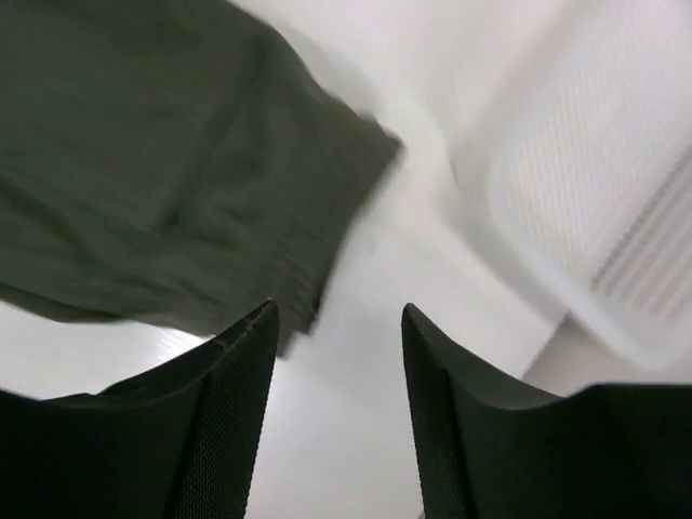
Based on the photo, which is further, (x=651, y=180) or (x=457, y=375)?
(x=651, y=180)

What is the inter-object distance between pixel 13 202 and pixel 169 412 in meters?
0.262

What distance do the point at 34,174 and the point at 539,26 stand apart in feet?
1.251

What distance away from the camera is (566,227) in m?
0.400

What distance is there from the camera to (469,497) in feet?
0.215

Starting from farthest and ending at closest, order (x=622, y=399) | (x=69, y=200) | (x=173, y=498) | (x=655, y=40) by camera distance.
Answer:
(x=655, y=40) > (x=69, y=200) > (x=173, y=498) > (x=622, y=399)

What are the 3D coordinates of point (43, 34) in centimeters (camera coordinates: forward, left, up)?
(22.9, 17.3, 12.6)

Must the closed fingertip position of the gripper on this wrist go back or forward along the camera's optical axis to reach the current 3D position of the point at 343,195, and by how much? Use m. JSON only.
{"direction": "forward", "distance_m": 0.160}

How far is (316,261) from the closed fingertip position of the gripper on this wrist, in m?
0.170

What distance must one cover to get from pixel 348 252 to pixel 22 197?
21.7 cm

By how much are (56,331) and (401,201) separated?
26.5 cm

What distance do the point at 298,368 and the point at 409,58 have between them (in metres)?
0.259

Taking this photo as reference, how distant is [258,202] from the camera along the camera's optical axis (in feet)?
0.961

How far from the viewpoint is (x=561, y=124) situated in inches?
14.47

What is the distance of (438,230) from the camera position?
361 mm

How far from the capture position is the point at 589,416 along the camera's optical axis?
34 millimetres

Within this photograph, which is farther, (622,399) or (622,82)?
(622,82)

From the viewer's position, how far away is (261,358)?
4.75 inches

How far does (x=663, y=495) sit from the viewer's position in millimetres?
27

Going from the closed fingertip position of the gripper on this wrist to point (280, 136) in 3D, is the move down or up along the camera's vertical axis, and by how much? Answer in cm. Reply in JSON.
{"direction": "up", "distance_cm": 10.3}

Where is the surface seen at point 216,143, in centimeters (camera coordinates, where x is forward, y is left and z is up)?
(27.8, 9.2, 7.8)

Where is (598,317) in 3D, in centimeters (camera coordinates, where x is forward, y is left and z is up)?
(35.2, -20.6, -4.8)

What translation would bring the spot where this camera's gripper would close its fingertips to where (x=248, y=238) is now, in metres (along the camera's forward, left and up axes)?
(0.149, 0.070, 0.035)

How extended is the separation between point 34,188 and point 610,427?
0.310 meters

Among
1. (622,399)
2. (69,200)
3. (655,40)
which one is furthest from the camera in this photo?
(655,40)

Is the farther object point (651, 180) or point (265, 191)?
point (651, 180)

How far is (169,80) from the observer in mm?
260
